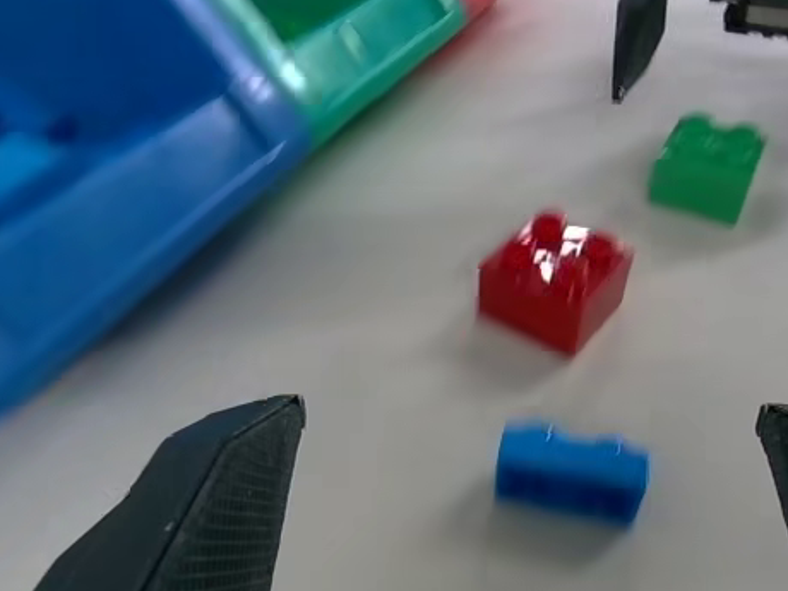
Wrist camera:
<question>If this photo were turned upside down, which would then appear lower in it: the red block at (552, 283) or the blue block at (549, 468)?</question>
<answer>The red block</answer>
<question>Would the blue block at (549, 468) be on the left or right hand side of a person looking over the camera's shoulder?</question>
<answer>Right</answer>
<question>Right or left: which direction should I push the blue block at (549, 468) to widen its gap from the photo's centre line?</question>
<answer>Right</answer>
